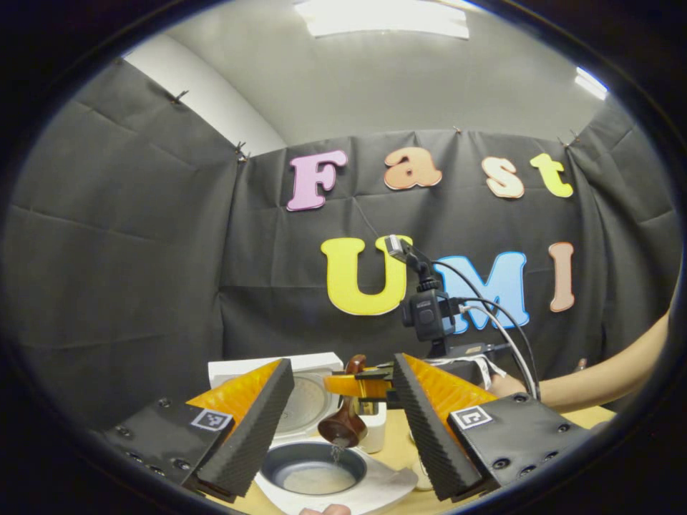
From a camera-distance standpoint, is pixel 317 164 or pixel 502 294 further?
pixel 317 164

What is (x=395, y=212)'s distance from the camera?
0.604 metres

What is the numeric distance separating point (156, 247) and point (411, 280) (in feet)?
2.379

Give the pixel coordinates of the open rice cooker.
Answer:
[317,473]

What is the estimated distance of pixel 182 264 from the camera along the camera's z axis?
22.89 inches

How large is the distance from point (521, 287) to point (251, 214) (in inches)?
33.77

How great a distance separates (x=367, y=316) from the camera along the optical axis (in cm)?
57.1

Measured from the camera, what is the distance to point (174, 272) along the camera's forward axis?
1.819 ft

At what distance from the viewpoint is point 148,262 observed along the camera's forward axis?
0.471 metres

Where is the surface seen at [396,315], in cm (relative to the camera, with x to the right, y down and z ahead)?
(13.6, 16.8, 55.4)

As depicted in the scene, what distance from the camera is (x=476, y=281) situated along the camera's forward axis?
0.517 m

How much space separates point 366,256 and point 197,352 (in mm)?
640

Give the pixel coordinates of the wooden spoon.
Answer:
(344, 423)

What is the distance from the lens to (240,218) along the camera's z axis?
71.1 centimetres

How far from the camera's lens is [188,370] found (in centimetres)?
51.8

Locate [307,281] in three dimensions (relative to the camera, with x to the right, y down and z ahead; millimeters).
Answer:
(-100, 75, 621)

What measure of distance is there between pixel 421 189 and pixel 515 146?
17.55 inches
